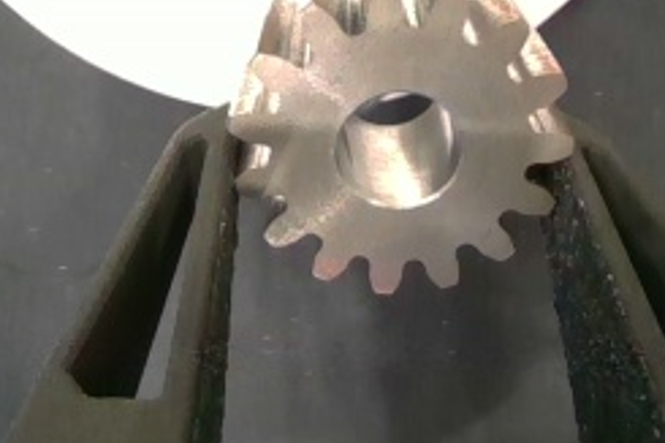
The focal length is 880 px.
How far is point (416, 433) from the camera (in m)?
0.208
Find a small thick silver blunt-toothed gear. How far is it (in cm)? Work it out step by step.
Pixel: (375, 69)
Opposite edges: (252, 62), (525, 175)
Apparent size = √((525 - 252)² + (175 - 62)²) = 295 px
Actual size ≈ 3.6 cm
Depth = focal length × actual size / apparent size = 880 × 3.6 / 295 = 10.7 cm
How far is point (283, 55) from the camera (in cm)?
10.6
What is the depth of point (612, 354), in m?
0.091
